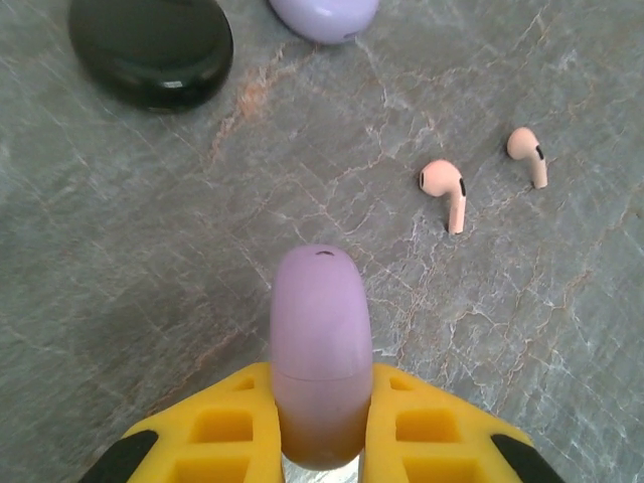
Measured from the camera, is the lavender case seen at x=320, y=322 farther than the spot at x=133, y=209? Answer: No
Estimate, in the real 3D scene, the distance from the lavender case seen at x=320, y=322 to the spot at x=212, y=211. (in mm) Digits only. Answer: 77
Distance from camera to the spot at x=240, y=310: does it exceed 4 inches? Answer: Yes
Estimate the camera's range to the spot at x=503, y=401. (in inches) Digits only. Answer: 6.7
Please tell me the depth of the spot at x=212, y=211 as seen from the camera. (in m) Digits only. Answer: 0.136
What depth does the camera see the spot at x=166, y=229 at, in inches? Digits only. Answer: 5.1
